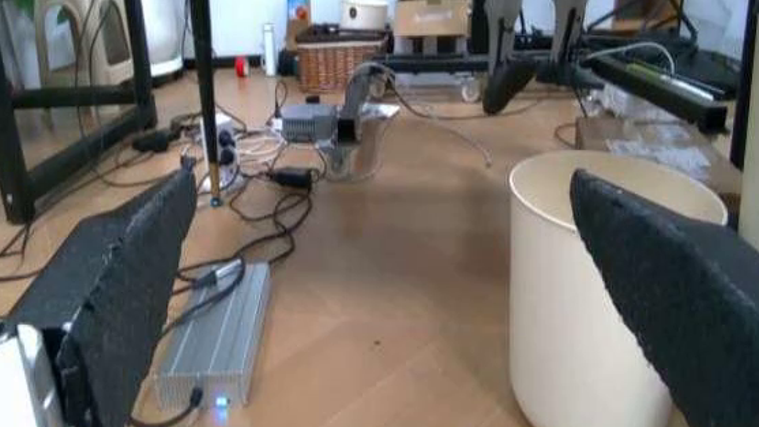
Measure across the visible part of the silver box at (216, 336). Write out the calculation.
Physical size ≈ 14.1 cm
Opposite edges: (177, 328), (258, 346)
Size in pixels = √((258 − 177)² + (346 − 328)²) = 83 px
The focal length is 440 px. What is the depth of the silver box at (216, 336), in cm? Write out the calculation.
Depth = focal length × physical size / size in pixels = 440 × 14.1 / 83 = 74.7 cm
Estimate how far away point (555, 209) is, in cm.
64.9
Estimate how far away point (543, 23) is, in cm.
222.8
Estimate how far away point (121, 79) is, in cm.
221.2
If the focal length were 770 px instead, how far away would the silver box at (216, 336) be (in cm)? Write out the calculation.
Depth = focal length × physical size / size in pixels = 770 × 14.1 / 83 = 130.8 cm
